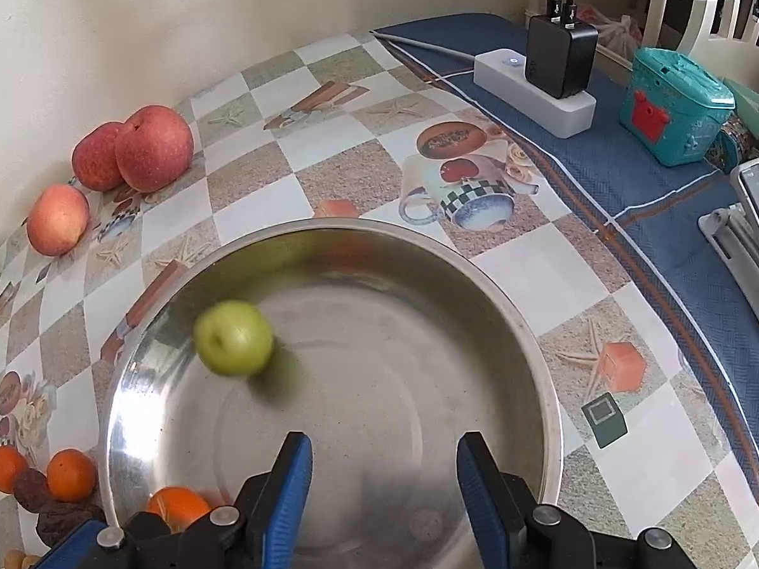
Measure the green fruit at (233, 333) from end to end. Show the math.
Real size ≈ 3.9 cm
Edges: (233, 300), (233, 376)
Size in the image = 376 − 300 = 76 px
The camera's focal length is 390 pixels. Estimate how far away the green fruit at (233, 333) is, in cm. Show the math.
Depth = focal length × real size ÷ size in the image = 390 × 3.9 ÷ 76 = 20.0 cm
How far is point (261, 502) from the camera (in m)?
0.085
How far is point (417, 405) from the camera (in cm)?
19.0
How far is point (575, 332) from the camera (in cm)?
19.3
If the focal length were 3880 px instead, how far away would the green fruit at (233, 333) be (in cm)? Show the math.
Depth = focal length × real size ÷ size in the image = 3880 × 3.9 ÷ 76 = 199.1 cm
